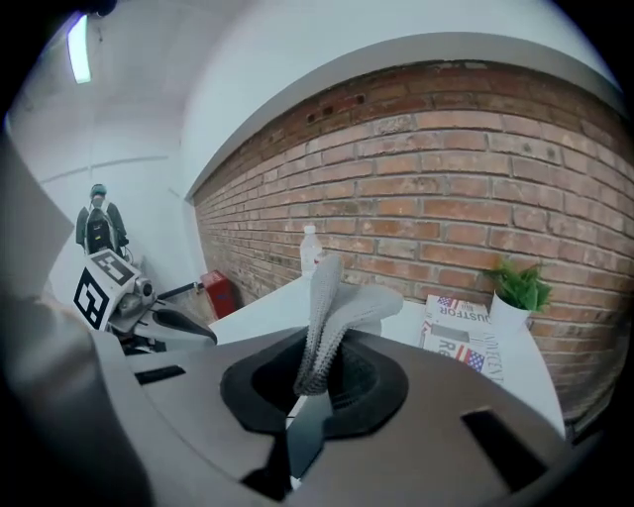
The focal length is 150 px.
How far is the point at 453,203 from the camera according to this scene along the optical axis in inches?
11.24

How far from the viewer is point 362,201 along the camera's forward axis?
432 mm

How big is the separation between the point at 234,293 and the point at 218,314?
1.002 feet

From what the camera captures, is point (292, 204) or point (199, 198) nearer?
point (292, 204)

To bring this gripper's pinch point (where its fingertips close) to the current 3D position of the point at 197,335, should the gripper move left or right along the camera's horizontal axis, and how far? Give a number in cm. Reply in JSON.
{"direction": "left", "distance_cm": 14.5}

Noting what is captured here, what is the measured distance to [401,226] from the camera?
37.9cm

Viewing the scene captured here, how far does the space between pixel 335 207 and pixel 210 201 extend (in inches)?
56.66

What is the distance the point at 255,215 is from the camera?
80.1cm

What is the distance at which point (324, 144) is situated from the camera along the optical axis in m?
0.451

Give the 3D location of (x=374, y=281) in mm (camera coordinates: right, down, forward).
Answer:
(184, 97, 466)

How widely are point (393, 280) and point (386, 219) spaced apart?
187mm

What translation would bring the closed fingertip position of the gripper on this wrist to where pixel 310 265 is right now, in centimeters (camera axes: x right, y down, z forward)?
(-1.6, -1.3, 32.9)

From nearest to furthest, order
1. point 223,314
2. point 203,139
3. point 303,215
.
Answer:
point 303,215, point 203,139, point 223,314

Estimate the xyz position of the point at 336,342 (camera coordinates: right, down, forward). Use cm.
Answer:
(1.0, 5.1, 7.7)

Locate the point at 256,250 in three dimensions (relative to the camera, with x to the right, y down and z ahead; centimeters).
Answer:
(-38.5, -1.3, 88.2)

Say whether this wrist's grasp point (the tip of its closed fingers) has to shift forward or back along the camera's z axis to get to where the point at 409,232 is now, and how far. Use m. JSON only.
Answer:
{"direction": "forward", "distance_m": 0.264}

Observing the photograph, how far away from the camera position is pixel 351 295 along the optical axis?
10.7cm

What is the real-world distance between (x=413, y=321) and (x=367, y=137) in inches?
20.82

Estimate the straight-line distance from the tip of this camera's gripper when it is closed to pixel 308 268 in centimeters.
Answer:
33.6

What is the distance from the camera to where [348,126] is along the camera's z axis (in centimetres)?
38.6

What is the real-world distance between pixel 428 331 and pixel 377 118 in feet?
1.836

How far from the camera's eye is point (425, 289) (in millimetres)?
373

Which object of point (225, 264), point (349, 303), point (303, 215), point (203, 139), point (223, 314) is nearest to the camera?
point (349, 303)

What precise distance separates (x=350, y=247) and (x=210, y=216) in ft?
5.152

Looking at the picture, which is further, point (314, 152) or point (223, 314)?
point (223, 314)

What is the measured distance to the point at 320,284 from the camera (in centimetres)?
11.7

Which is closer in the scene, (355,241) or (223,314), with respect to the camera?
(355,241)
